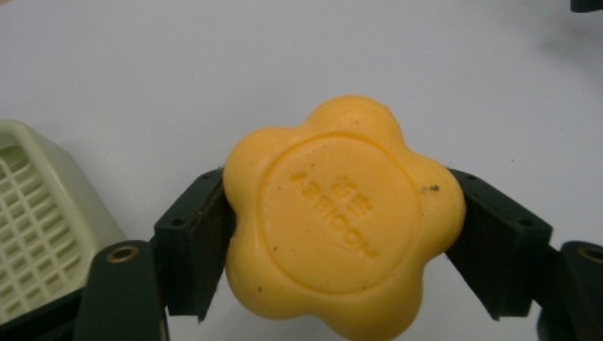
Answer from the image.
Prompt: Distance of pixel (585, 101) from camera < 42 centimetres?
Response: Yes.

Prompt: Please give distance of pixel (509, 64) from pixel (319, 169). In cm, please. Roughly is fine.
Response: 23 centimetres.

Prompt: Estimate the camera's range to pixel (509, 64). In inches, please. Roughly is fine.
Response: 9 inches.

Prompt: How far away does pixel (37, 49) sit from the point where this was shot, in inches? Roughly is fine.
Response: 10 inches.

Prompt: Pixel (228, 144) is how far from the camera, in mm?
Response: 198 millimetres.

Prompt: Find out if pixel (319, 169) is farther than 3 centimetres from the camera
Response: Yes.

